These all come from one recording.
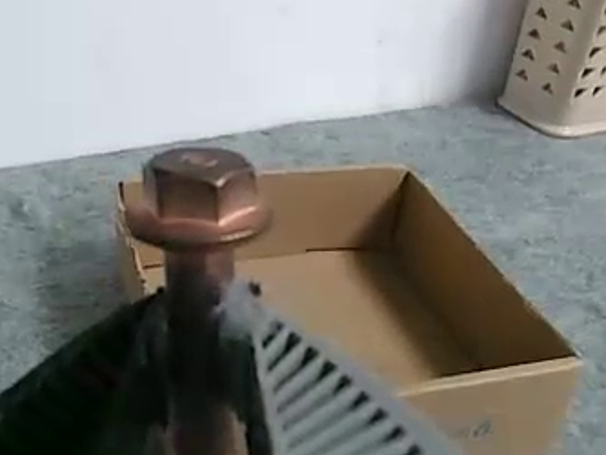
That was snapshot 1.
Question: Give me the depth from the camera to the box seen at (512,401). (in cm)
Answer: 32.2 centimetres

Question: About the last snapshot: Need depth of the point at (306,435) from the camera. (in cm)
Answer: 9.6 centimetres

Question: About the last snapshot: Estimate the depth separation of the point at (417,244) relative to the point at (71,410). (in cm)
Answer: 34.0 centimetres

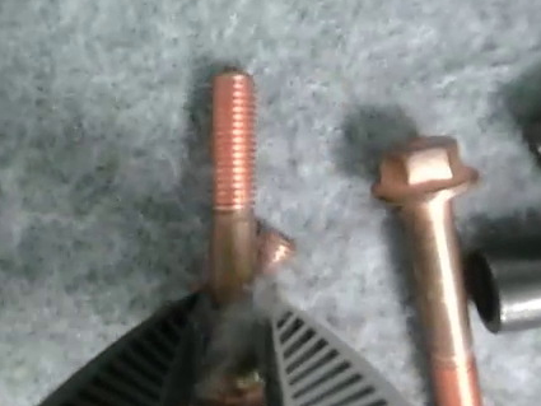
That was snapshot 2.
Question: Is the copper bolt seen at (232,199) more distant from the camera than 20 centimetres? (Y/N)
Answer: N

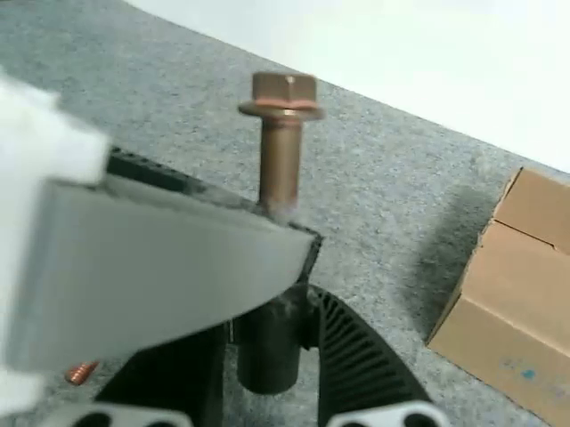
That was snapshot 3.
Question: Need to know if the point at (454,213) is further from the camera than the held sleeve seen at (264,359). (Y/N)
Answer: Y

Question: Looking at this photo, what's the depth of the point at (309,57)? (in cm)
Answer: 48.0 centimetres

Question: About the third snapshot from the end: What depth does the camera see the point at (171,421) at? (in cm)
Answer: 12.3 centimetres

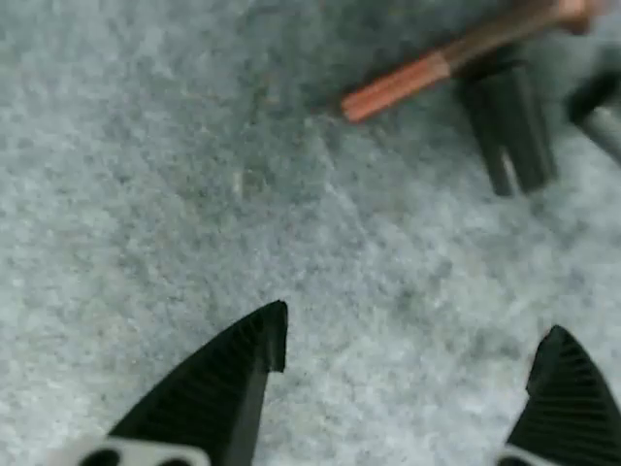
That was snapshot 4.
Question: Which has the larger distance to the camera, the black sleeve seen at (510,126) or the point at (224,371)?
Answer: the black sleeve seen at (510,126)

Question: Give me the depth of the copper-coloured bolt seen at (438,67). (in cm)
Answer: 12.6 centimetres

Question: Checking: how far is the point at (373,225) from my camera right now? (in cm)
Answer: 14.3 centimetres

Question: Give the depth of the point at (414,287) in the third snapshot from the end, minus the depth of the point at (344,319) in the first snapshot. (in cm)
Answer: -27.3 centimetres

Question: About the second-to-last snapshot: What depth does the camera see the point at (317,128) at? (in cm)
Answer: 44.8 centimetres

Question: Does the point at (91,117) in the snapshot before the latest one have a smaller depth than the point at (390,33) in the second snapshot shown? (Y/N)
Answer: N

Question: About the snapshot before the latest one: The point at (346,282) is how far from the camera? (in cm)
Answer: 27.7 centimetres

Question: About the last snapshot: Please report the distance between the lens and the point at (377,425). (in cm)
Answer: 16.6 centimetres

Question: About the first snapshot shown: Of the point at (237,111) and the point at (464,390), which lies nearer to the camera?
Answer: the point at (464,390)

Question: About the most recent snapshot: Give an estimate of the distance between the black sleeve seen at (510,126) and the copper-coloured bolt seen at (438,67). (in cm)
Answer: 2.7 centimetres

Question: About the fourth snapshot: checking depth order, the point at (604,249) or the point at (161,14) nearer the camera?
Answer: the point at (161,14)

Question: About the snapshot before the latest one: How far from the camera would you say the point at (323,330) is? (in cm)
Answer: 10.5 centimetres

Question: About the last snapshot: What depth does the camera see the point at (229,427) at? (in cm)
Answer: 8.3 centimetres

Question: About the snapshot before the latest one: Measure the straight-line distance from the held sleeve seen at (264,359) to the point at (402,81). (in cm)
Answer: 39.4 centimetres

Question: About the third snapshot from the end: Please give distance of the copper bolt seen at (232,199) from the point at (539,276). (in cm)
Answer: 6.5 centimetres

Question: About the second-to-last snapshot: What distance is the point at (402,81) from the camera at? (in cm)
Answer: 43.9 centimetres

